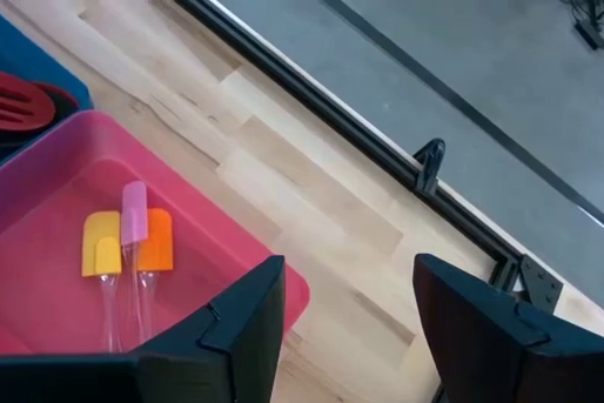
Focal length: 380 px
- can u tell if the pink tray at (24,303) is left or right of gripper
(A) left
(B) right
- A
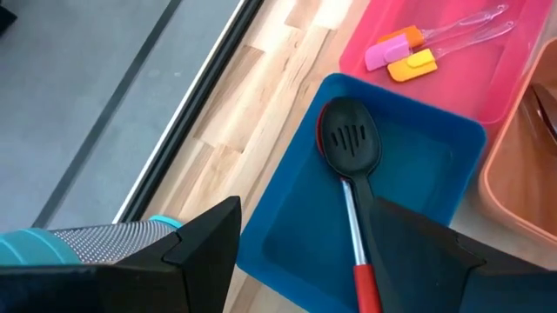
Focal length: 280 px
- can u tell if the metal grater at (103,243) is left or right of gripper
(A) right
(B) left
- B
